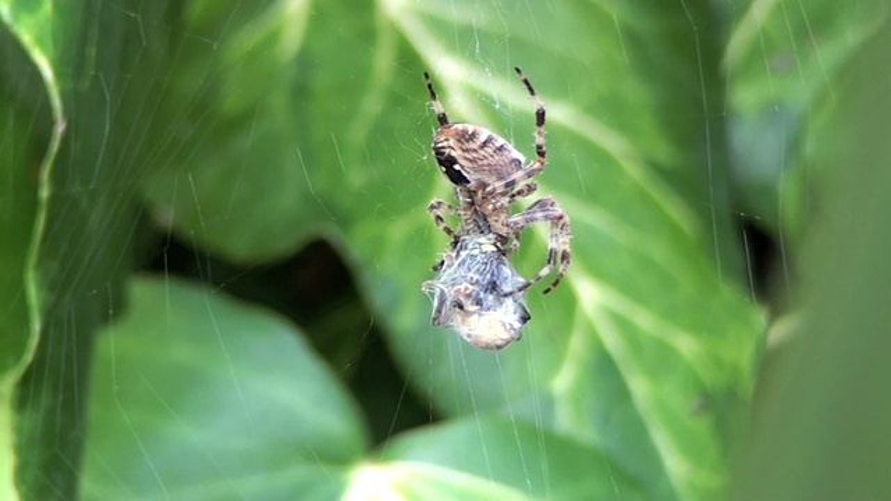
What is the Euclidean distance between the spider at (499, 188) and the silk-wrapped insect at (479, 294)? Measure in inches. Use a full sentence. From the spider at (499, 188) to the silk-wrapped insect at (479, 294) it is 0.4 inches.
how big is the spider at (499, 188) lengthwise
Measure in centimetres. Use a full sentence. The longest visible dimension of the spider at (499, 188) is 2.4 centimetres.
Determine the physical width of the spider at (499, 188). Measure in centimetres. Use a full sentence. The breadth of the spider at (499, 188) is about 1.3 centimetres.
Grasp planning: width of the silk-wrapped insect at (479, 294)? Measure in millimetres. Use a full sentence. A gripper closing on the silk-wrapped insect at (479, 294) needs an opening of about 10 millimetres.
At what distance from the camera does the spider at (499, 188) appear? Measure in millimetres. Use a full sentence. The camera sees the spider at (499, 188) at a depth of 118 millimetres.
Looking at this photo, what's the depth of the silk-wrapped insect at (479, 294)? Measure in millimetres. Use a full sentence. The silk-wrapped insect at (479, 294) sits 118 millimetres from the camera.
